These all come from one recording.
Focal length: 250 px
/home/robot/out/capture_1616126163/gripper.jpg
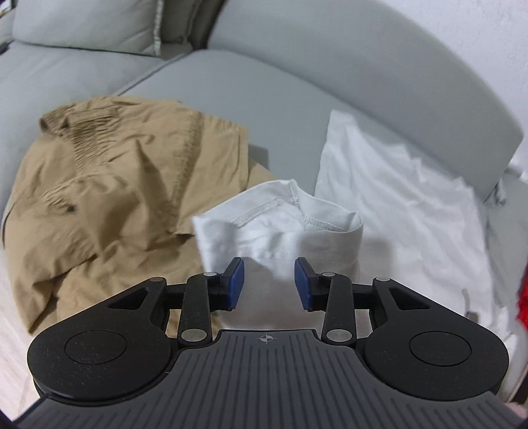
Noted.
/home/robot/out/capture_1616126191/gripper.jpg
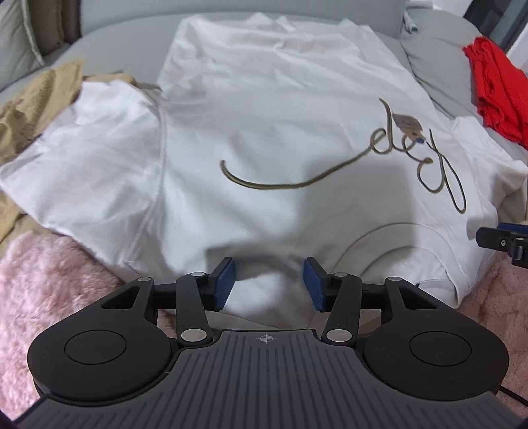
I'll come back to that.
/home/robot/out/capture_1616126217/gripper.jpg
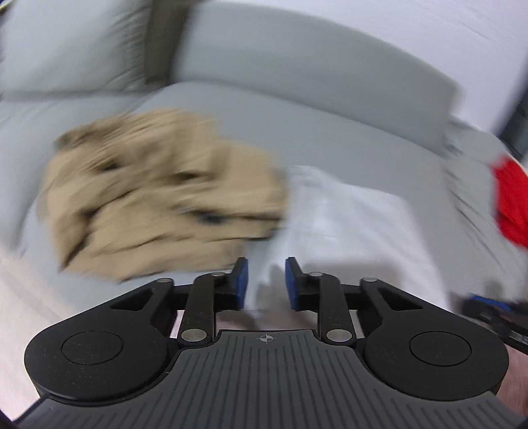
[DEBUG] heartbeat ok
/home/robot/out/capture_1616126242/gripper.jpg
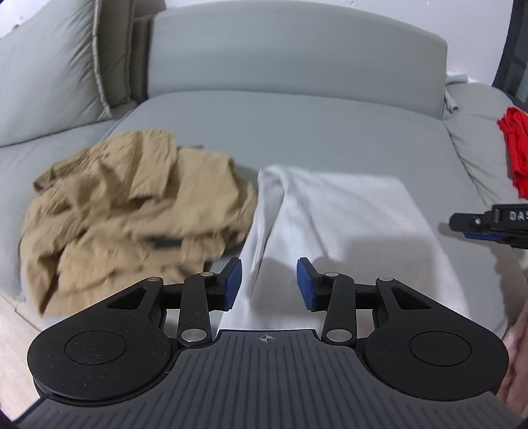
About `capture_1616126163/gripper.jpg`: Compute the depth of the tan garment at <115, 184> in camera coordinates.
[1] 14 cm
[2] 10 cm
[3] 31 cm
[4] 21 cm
[1] 14 cm

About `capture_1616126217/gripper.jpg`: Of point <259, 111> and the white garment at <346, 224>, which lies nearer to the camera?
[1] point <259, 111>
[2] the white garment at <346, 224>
[2] the white garment at <346, 224>

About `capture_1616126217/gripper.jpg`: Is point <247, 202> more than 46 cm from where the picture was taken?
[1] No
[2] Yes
[1] No

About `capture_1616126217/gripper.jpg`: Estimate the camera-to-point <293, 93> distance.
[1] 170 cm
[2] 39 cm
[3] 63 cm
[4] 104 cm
[3] 63 cm

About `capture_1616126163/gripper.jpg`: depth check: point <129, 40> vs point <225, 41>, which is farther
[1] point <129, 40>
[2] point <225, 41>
[2] point <225, 41>

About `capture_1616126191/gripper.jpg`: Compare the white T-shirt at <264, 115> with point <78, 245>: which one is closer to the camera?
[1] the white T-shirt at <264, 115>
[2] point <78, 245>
[2] point <78, 245>

